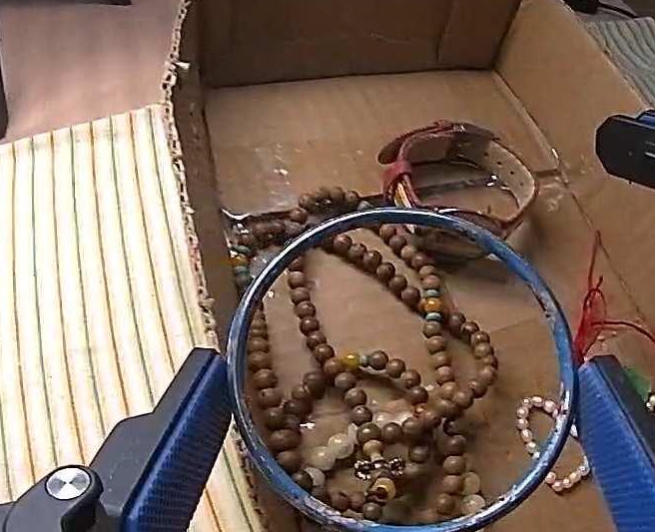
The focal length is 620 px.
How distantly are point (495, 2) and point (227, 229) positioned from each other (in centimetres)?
17.1

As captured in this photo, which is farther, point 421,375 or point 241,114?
point 241,114

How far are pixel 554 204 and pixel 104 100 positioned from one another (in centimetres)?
22.0

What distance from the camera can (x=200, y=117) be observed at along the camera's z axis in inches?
9.78

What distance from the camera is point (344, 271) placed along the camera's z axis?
232 mm

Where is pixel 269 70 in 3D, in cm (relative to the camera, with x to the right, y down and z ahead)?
(-2.9, -9.1, 27.8)

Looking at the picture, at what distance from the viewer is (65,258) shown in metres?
0.225

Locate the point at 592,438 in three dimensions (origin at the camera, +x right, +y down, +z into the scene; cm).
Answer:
(4.8, 3.3, 10.4)

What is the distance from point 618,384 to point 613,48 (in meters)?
0.330

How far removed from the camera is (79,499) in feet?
0.253

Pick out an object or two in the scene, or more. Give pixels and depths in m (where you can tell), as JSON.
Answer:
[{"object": "blue bangle", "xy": [317, 254]}, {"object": "leather-strap watch", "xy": [456, 174], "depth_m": 0.260}]

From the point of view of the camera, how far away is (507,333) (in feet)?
0.735

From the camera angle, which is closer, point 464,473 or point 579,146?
point 464,473

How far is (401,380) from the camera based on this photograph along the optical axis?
0.197 metres

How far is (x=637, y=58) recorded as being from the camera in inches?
13.84

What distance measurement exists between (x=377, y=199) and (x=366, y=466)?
0.112 m

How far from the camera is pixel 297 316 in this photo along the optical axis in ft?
0.720
